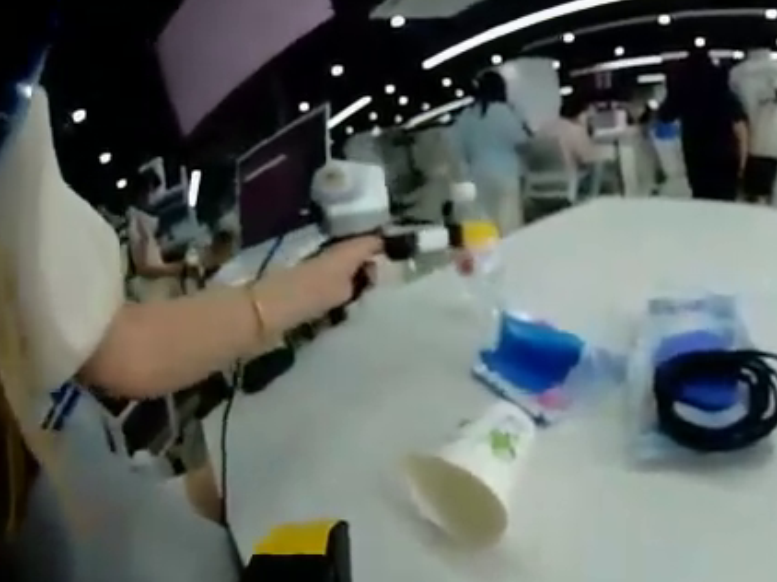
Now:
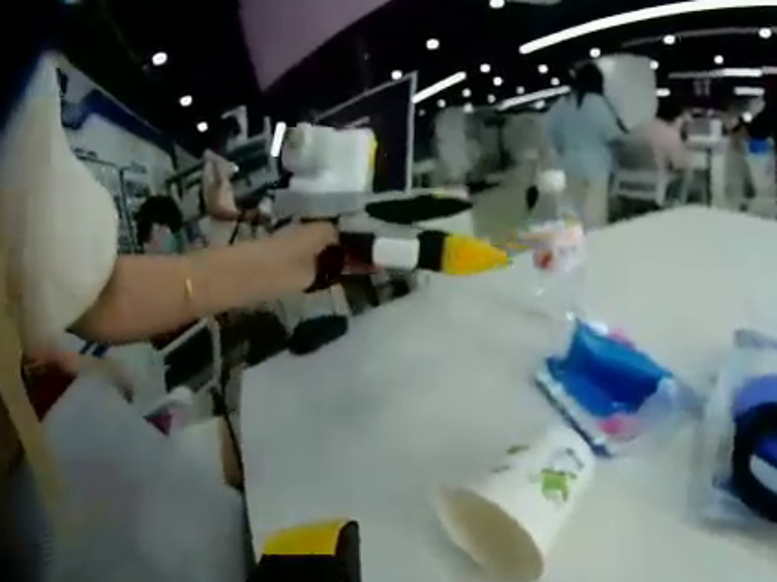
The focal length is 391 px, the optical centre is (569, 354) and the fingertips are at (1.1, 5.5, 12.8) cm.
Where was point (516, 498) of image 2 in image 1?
[472, 456]
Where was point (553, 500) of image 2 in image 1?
[504, 457]
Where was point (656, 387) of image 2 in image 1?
[580, 356]
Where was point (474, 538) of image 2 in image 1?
[440, 507]
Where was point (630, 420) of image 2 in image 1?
[563, 392]
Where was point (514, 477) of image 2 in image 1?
[467, 442]
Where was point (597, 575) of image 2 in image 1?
[552, 527]
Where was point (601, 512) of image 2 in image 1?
[547, 471]
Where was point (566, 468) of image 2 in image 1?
[510, 431]
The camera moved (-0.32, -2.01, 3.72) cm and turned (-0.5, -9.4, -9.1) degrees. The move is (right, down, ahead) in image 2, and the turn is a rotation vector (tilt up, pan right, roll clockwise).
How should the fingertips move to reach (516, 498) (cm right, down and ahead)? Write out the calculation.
Match in image 1: (472, 456)
Lens distortion: small
With the camera's turn undone = (472, 456) rotated by (0.5, 9.4, 9.1) degrees = (524, 438)
Shift in y = 438 - 498 = -60 px
Pixels from centre = 438 - 354 = 84 px
Depth = (focal length · move down - pixels from centre · move ahead) / shift = (391 · (-2.01) - 84 · 3.72) / (-60) = (-785.91 - 312.48) / (-60) = -1098.39 / (-60) = 18.3 cm
Right of the camera ≈ -2.6 cm
Down from the camera ≈ 7.1 cm
From the fingertips = (right, down, depth) - fingertips = (-2.6, 7.1, 18.3) - (1.1, 5.5, 12.8) = (-3.7, 1.6, 5.5) cm
Would the fingertips close on that exact spot? no
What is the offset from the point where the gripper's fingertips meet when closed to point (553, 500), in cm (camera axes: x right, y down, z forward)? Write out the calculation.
Match in image 1: (504, 457)
Lens distortion: too large to triangulate
Depth ≈ 18.8 cm
Right of the camera ≈ -0.8 cm
Down from the camera ≈ 7.4 cm
From the fingertips = (right, down, depth) - fingertips = (-0.8, 7.4, 18.8) - (1.1, 5.5, 12.8) = (-1.9, 1.9, 6.0) cm
Would the fingertips close on that exact spot? no
